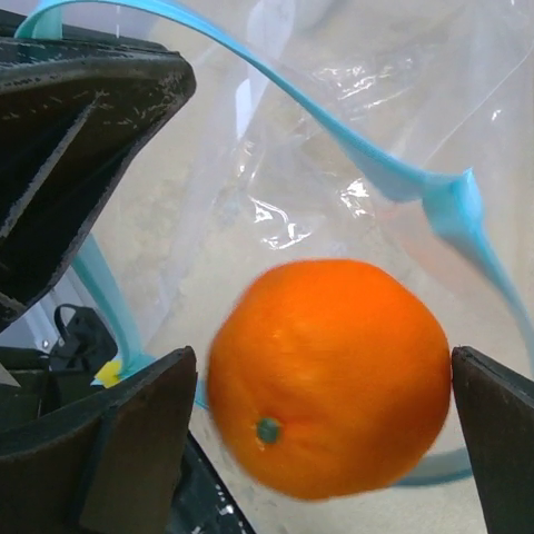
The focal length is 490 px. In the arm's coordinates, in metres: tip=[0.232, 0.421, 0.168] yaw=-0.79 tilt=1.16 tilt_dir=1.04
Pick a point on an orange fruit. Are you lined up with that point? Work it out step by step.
Orange fruit: at (328, 381)
Where the gripper would land if lowered straight down: (323, 359)
Offset right in the image ≈ 0.016 m
Offset up in the image ≈ -0.008 m
Image right, in the arm's axes = (cos(yaw), sin(yaw)) = (cos(-0.79), sin(-0.79)) = (0.704, -0.710)
Image up, in the arm's axes = (-sin(yaw), cos(yaw)) = (0.710, 0.704)
Move = offset right · image right + offset up · image up = 0.016 · (0.704, -0.710) + (-0.008) · (0.710, 0.704) = (0.006, -0.017) m
Target = tip + move = (0.232, 0.421) + (0.006, -0.017) = (0.238, 0.404) m
Distance to move = √(0.006² + (-0.017)²) = 0.018 m
Lined up (within 0.02 m)? 0.018 < 0.02, so yes
